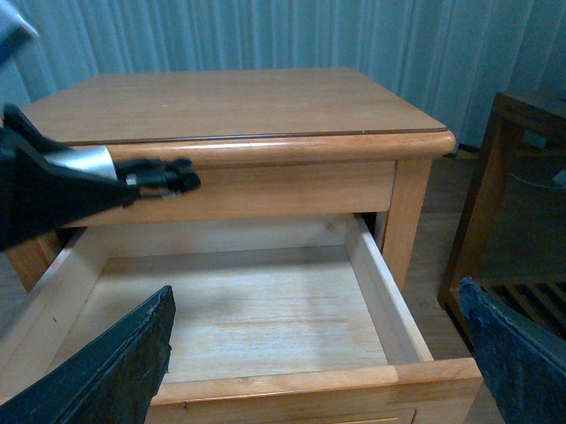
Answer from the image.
Distance between the drawer seen at x=380, y=283 and pixel x=303, y=154 please
A rough figure will do. If something is missing from the image, reply n/a.

0.15 m.

